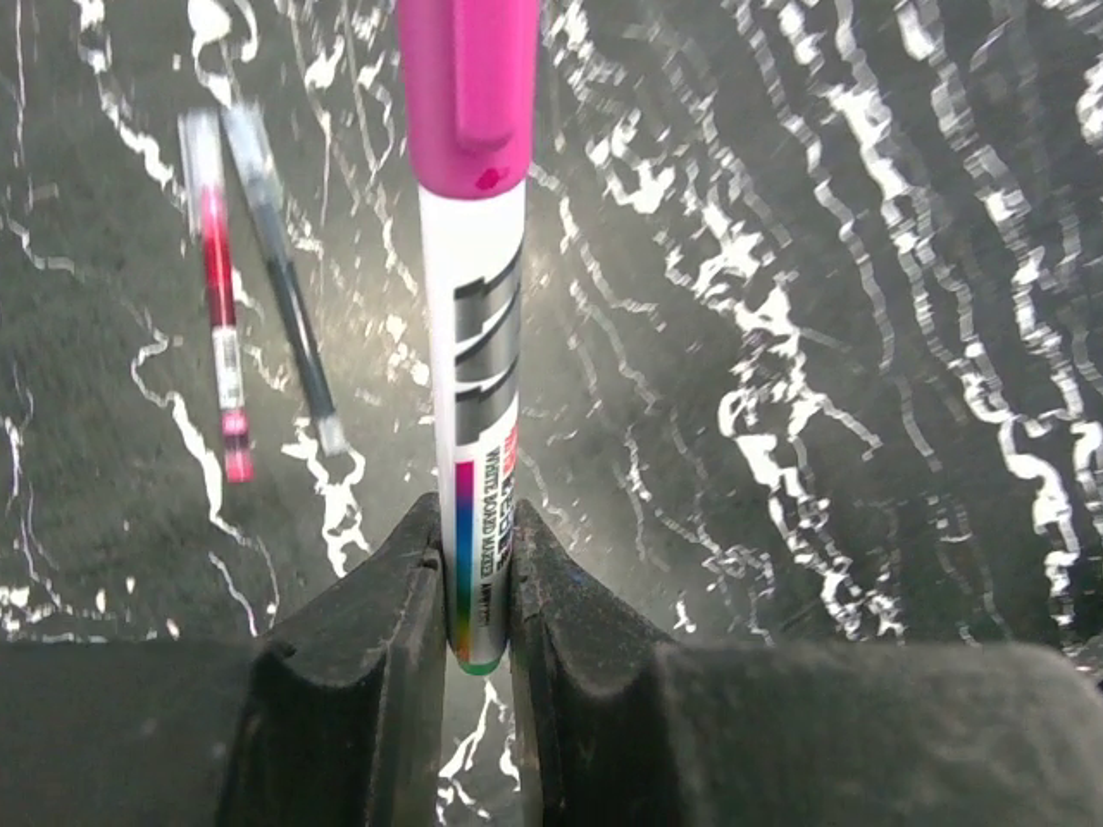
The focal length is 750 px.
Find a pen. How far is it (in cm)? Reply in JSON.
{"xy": [199, 130], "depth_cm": 28.8}
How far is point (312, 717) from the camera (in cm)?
4.5
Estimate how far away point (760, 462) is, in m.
0.353
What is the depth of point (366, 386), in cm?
30.6
